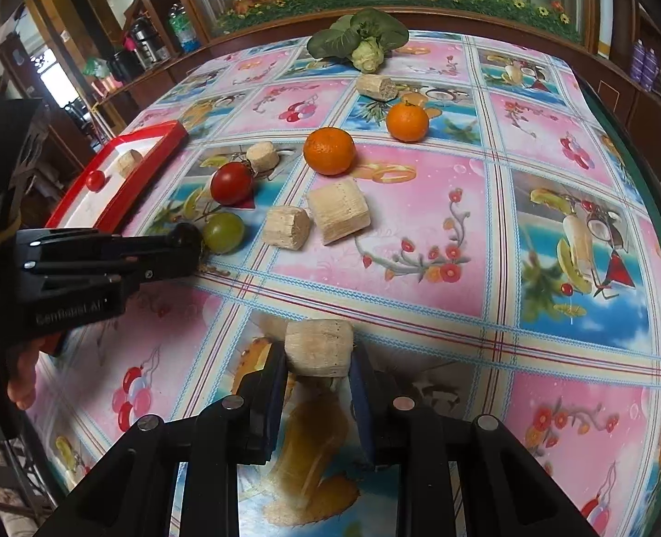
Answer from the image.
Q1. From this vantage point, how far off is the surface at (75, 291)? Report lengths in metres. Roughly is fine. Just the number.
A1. 0.08

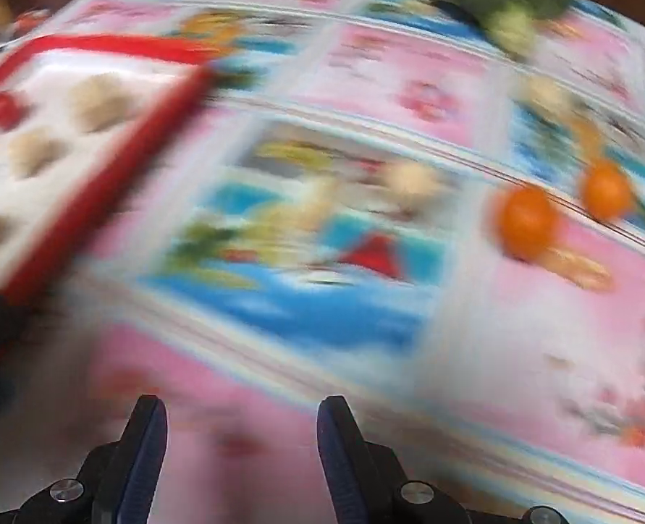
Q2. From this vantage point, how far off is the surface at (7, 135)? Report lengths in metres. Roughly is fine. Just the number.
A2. 0.25

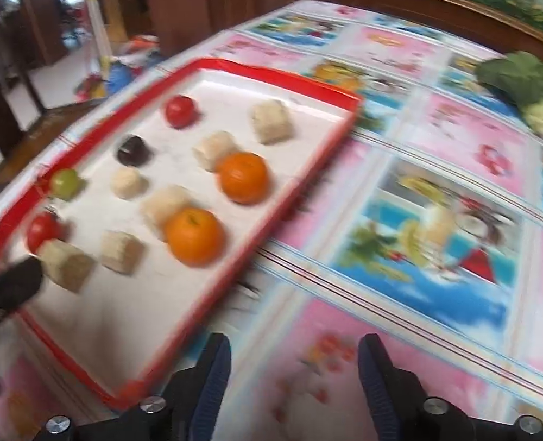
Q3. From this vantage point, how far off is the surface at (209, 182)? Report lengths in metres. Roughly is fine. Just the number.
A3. 0.25

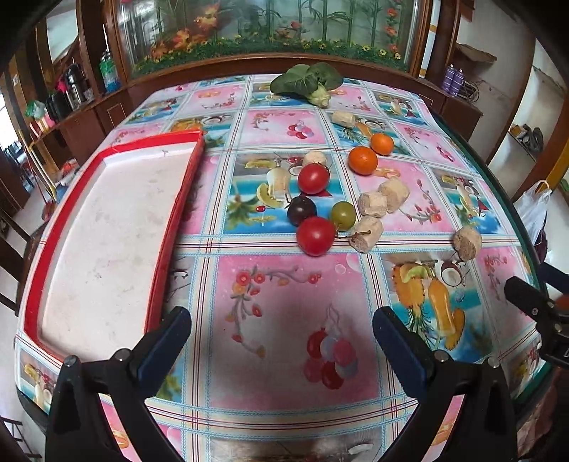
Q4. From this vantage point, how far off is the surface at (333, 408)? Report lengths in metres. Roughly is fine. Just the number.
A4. 0.12

